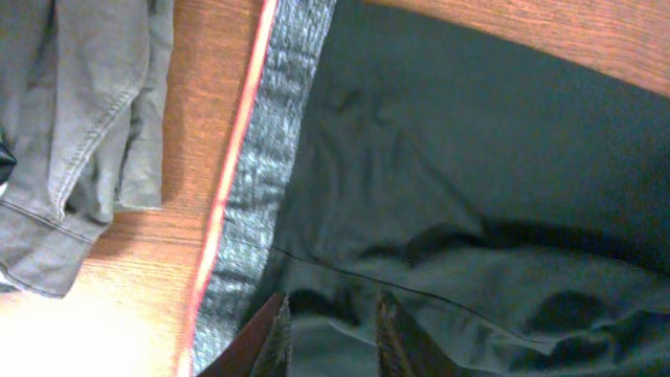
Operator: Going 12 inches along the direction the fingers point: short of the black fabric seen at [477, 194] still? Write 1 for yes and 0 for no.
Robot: 0
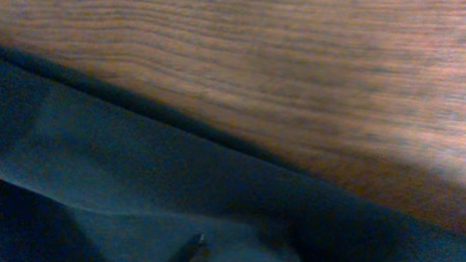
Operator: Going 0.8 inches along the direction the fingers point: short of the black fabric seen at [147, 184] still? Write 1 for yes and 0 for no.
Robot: 1
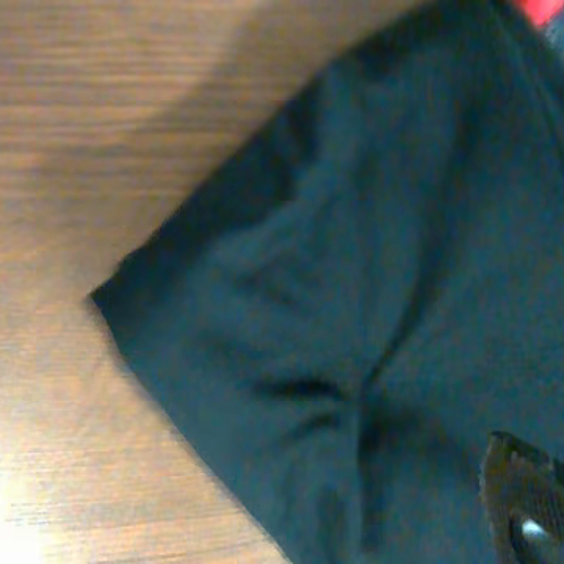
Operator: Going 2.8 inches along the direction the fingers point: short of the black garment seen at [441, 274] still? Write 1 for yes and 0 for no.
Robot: 1
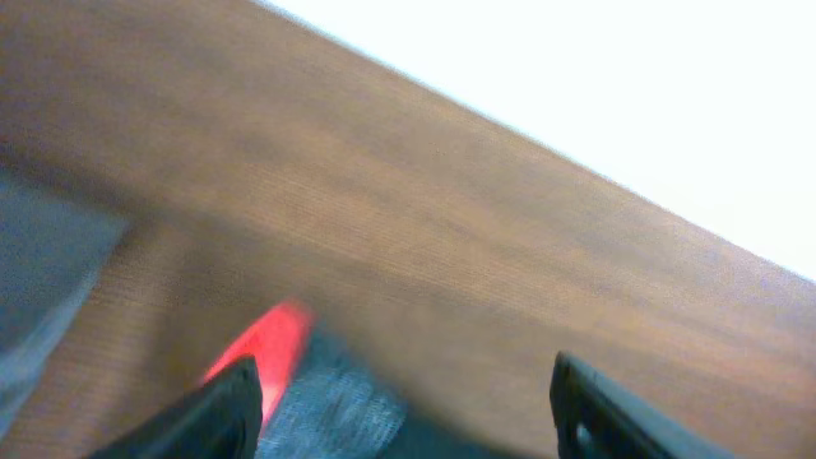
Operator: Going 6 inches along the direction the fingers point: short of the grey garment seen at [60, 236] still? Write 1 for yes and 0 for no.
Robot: 0
